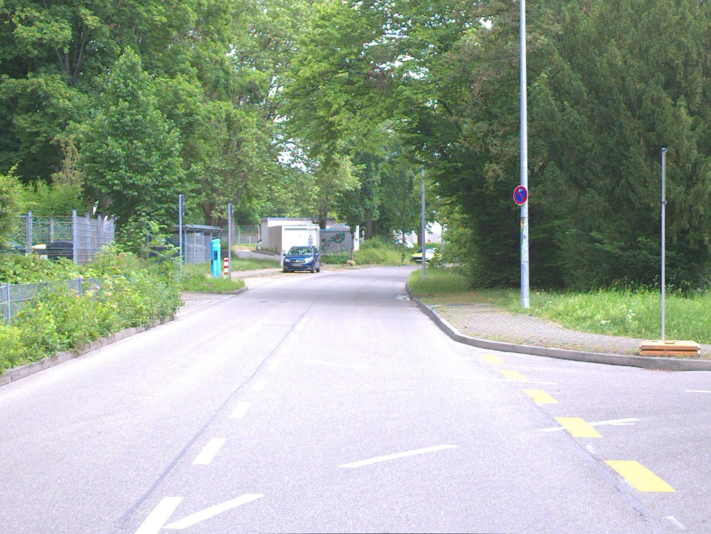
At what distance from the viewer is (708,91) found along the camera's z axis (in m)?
33.7

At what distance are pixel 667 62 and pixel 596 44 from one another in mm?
2414

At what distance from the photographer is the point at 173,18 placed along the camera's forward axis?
70.0m

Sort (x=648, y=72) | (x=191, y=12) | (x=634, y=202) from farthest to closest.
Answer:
(x=191, y=12), (x=634, y=202), (x=648, y=72)

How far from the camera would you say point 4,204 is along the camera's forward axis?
43601 millimetres

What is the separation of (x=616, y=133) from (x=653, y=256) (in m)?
3.03

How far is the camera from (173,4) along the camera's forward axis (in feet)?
254

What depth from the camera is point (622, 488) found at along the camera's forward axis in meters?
10.2

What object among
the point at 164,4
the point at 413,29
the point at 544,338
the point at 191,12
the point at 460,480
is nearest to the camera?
the point at 460,480

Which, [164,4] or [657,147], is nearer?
[657,147]

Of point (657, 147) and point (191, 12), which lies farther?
point (191, 12)

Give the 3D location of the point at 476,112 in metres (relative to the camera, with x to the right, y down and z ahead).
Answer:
(3.61, -4.59, 45.54)

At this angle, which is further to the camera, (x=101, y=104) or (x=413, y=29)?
(x=101, y=104)

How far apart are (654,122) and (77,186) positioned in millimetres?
33717

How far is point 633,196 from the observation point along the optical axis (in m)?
35.4

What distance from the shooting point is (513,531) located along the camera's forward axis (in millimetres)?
8496

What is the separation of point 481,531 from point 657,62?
27173 mm

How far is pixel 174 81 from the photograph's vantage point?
69.2 metres

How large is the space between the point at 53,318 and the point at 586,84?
19256mm

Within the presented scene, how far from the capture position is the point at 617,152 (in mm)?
35654

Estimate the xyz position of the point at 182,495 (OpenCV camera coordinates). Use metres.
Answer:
(-1.08, 1.42, 9.56)

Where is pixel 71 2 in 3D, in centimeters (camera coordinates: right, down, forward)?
(-1273, -1177, 6838)

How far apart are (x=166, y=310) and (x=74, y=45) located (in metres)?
39.0
